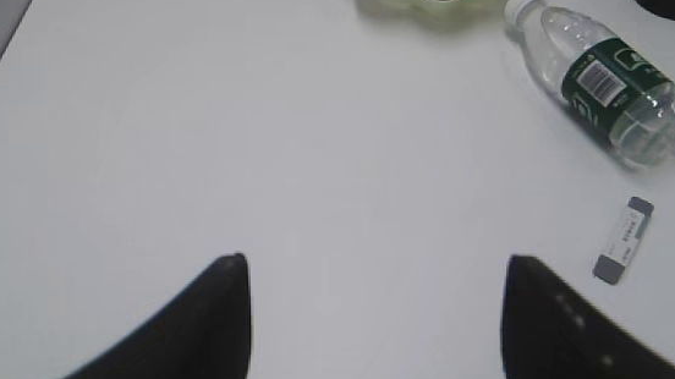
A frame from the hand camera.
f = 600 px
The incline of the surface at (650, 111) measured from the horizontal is 35 deg.
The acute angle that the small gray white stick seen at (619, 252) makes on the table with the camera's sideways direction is 53 deg.
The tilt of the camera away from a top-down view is 36 deg.
